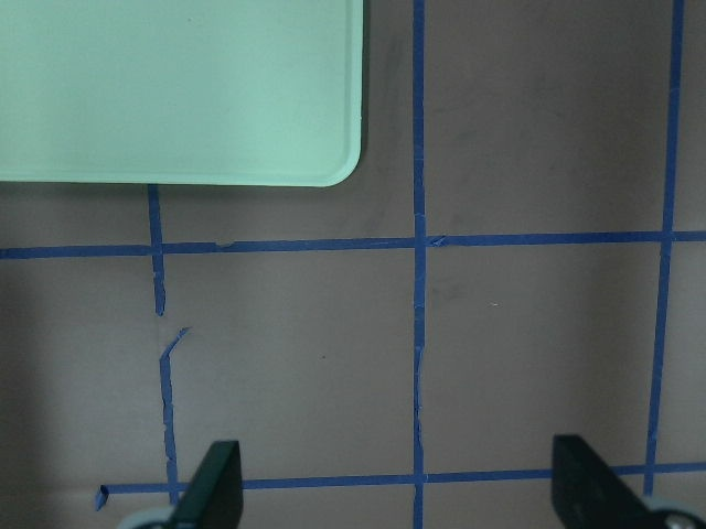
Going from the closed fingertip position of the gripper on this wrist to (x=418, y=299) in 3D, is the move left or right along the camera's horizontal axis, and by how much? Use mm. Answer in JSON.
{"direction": "right", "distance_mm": 49}

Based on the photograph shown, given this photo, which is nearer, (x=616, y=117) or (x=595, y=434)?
(x=616, y=117)

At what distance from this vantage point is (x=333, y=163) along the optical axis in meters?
0.47

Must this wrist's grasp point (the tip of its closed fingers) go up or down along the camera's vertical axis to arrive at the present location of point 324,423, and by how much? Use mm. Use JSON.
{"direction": "down", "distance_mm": 98}

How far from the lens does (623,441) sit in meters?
0.52

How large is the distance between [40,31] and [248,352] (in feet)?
1.11

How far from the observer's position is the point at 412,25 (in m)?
0.46

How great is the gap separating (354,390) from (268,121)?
267mm

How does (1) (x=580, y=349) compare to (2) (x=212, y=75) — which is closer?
(2) (x=212, y=75)

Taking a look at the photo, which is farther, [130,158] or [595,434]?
[595,434]

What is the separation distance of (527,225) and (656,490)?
1.032 ft

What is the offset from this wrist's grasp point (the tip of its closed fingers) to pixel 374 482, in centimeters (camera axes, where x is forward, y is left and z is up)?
(35.6, -0.8, -16.0)

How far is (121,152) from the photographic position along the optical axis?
460 mm

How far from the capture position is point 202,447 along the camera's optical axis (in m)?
0.51

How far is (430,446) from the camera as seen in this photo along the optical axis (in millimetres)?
513

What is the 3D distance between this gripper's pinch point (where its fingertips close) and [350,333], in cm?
33.4

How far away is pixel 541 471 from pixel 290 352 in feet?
0.93

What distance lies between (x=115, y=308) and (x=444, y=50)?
386mm

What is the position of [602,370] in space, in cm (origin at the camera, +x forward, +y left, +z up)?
(50.9, -24.7, -10.4)

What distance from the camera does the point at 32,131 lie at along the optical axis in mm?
455

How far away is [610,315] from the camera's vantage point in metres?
0.50

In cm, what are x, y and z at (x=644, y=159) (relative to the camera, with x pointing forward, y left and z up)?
(48.0, -27.3, 10.1)

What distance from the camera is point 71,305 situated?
48.0 cm

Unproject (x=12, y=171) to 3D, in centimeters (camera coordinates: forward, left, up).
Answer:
(45.9, 30.8, 8.6)

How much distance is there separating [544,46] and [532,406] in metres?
0.34
